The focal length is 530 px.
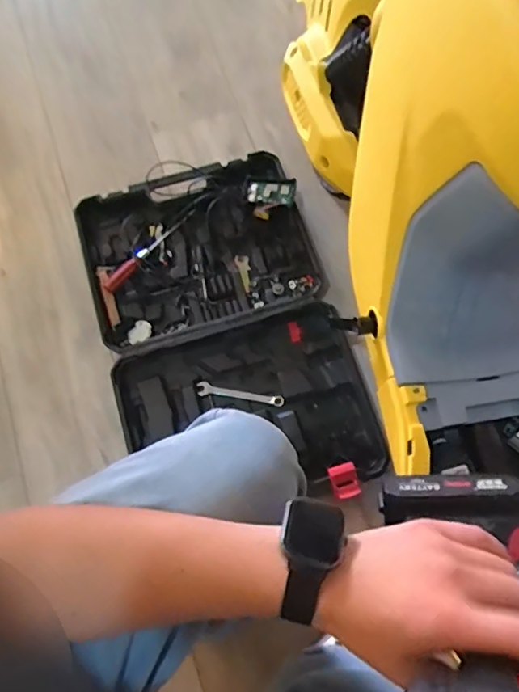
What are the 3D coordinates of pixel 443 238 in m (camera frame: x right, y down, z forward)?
(0.202, -0.118, 0.586)

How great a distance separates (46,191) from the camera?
1.078m

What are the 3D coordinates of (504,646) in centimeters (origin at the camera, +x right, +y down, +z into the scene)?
(13.0, 16.0, 28.3)

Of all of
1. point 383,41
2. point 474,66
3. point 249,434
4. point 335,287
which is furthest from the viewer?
point 335,287

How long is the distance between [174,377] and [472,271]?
20.07 inches

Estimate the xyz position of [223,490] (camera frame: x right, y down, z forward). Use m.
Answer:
(-0.028, 0.111, 0.409)

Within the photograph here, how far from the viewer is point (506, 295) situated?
0.619m

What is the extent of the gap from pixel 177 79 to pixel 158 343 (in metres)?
0.562

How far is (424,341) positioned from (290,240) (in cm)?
41.2

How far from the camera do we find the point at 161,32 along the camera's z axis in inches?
42.35

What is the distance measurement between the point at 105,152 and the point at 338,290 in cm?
59.3

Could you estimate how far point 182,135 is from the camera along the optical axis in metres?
1.104

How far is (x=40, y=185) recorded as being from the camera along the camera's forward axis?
3.493 feet

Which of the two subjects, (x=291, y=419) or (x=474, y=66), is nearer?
(x=474, y=66)

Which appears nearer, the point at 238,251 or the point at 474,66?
the point at 474,66

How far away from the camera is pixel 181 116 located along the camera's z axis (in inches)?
43.32

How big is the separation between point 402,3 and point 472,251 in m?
0.273

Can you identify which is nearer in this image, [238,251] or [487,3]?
[487,3]

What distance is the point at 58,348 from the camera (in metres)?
0.978

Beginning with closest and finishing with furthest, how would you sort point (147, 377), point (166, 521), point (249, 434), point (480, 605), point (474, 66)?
point (480, 605) < point (166, 521) < point (249, 434) < point (474, 66) < point (147, 377)

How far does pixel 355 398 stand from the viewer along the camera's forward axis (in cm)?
93.0

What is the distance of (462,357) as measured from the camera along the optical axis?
663 mm

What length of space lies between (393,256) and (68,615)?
0.501m
